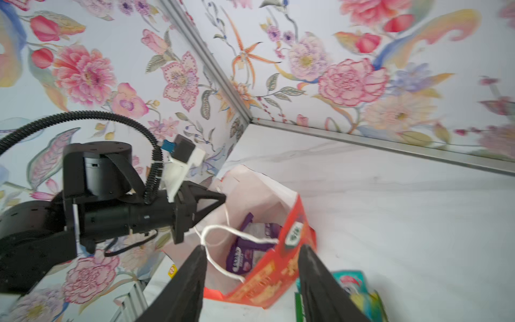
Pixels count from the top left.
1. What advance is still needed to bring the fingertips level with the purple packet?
204 millimeters.
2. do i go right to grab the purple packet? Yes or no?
No.
